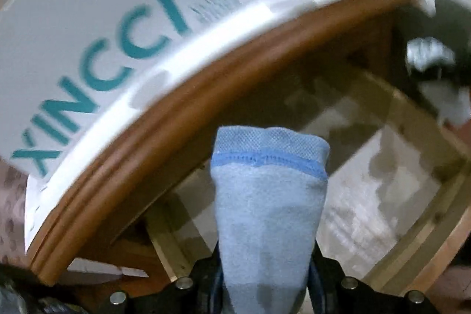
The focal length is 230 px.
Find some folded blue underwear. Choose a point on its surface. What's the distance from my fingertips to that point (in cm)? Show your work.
Where the fingertips would meet: pixel (266, 237), depth ~ 13.1 cm
Folded blue underwear: pixel (267, 230), depth ~ 8.9 cm
Forward = object depth - fingertip depth = 8.9 - 13.1 = -4.2 cm
Right of the fingertips ~ 0.1 cm
Down from the fingertips ~ -1.4 cm
Total distance = sqrt(forward**2 + right**2 + down**2) = sqrt((-4.2)**2 + 0.1**2 + (-1.4)**2) = 4.4 cm
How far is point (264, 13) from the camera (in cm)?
11.1
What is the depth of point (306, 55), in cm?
11.9
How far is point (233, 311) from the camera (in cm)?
9.1
